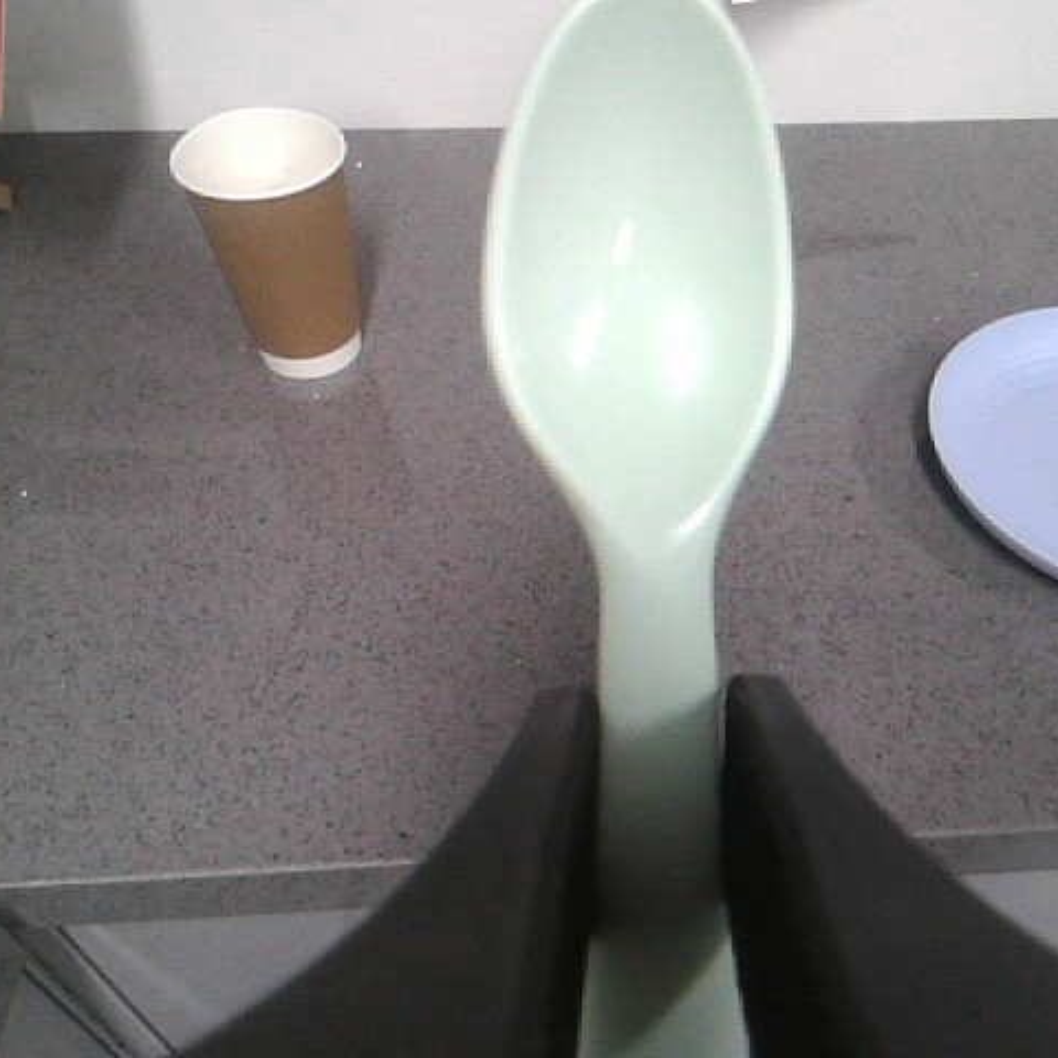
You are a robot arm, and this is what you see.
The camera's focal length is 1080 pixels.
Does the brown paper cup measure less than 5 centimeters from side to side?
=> No.
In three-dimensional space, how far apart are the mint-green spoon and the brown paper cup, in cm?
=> 46.6 centimeters.
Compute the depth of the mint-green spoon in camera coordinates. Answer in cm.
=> 14.7 centimeters.
